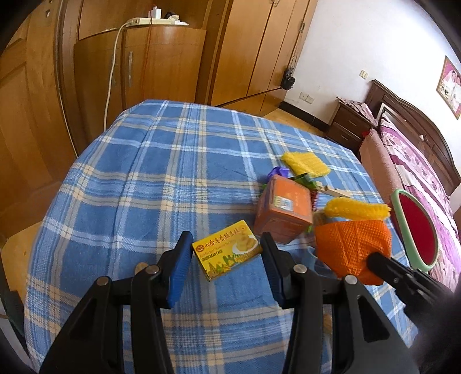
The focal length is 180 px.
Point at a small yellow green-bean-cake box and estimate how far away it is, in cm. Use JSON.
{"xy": [224, 249], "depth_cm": 10.8}
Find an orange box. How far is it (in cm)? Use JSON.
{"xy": [284, 209], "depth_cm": 14.4}
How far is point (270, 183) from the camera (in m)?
0.17
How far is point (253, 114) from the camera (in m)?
1.40
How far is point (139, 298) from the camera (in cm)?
5.5
